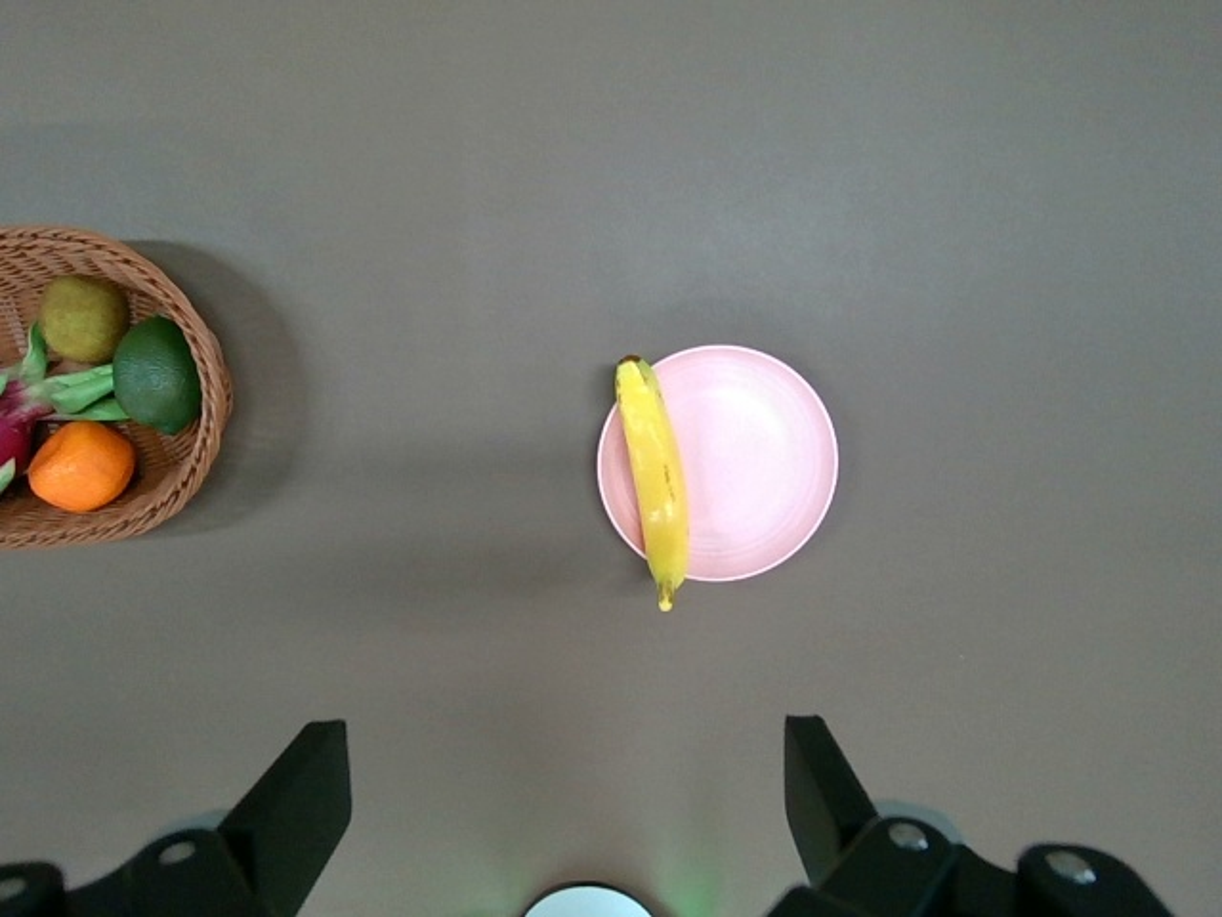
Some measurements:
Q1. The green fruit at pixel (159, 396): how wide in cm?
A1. 5.9 cm

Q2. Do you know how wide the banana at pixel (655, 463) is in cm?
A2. 3.7 cm

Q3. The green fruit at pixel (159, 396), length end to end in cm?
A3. 8.4 cm

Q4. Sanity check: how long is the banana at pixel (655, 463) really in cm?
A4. 18.5 cm

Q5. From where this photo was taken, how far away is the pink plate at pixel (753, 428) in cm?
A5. 61.7 cm

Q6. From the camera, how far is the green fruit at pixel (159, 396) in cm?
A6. 55.6 cm

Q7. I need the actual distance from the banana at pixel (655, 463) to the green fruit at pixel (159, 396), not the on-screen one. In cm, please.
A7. 38.1 cm

